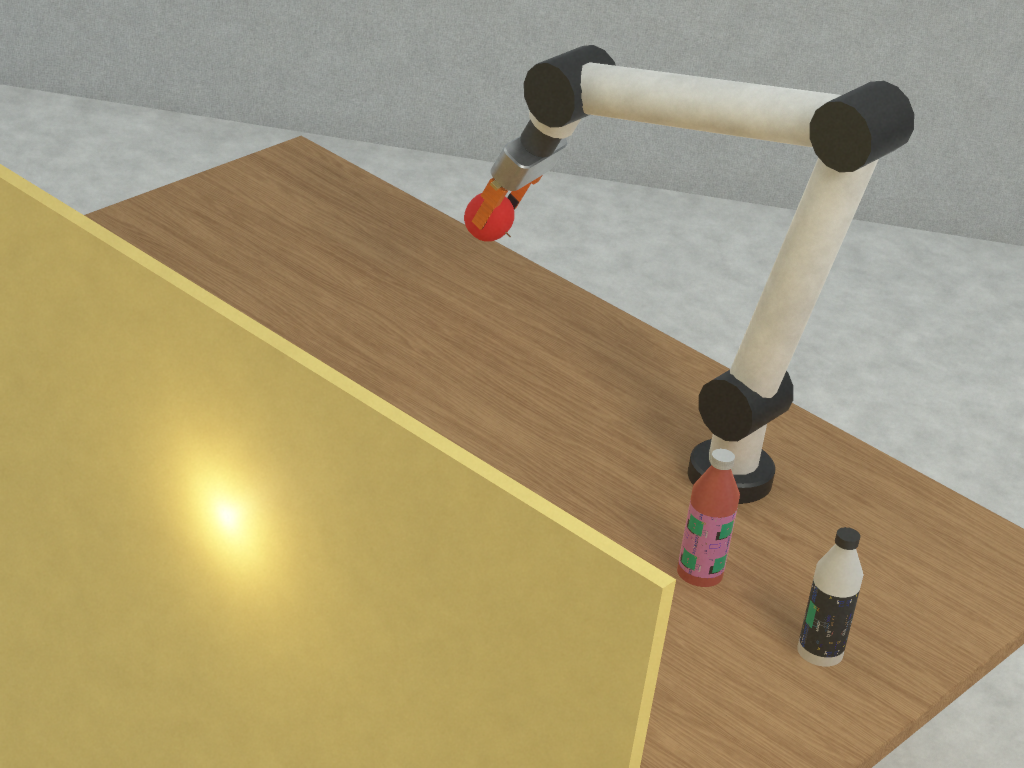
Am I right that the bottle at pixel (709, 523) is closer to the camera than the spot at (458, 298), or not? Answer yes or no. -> Yes
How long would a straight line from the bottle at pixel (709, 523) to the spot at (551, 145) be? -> About 61 cm
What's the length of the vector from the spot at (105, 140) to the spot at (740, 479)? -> About 251 cm
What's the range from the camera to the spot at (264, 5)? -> About 519 cm
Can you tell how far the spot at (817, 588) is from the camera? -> About 283 cm
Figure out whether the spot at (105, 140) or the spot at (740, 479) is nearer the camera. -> The spot at (740, 479)
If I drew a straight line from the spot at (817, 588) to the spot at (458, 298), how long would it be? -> About 94 cm
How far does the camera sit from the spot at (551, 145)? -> About 319 cm
